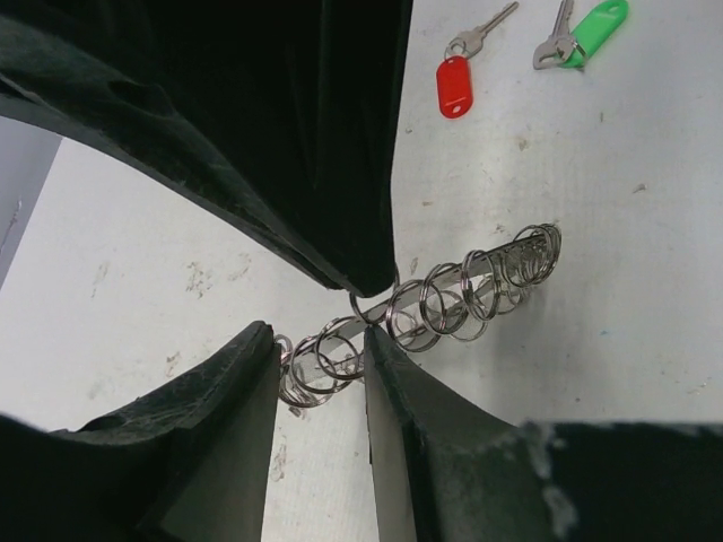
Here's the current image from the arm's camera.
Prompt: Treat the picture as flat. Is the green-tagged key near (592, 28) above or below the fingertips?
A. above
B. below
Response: A.

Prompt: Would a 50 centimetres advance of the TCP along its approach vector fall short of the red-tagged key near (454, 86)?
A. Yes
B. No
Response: B.

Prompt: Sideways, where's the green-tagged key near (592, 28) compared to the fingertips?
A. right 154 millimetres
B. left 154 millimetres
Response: A.

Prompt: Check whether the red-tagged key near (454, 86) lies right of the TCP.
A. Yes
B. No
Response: A.

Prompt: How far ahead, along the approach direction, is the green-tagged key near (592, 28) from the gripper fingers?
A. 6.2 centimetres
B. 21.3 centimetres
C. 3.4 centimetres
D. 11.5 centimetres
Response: B.

